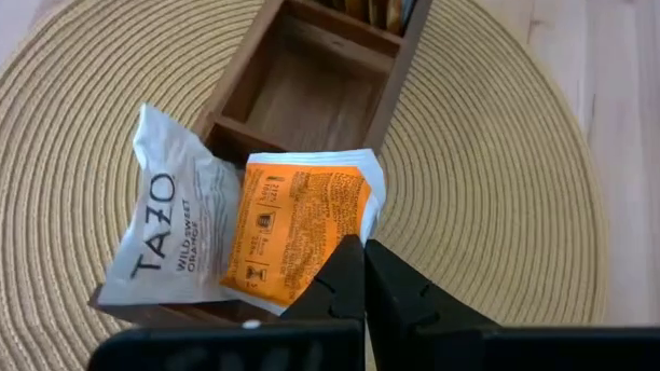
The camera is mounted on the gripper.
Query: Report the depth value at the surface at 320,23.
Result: Around 7.2 inches
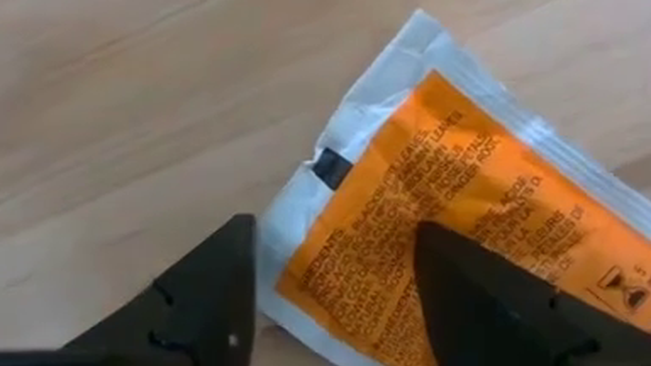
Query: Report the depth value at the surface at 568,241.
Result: Around 4.4 inches
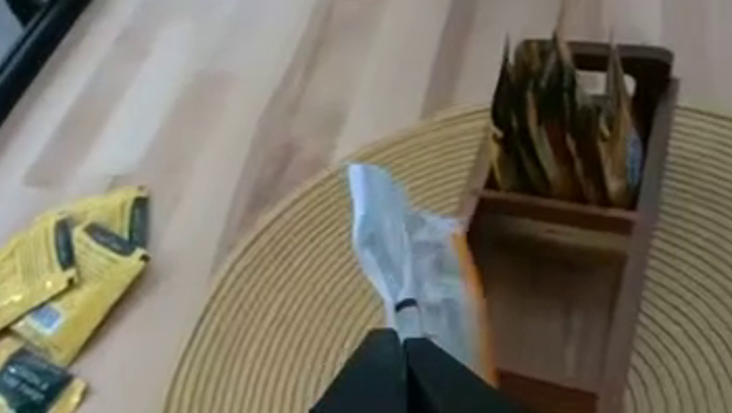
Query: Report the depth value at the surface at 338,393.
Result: Around 3.2 inches
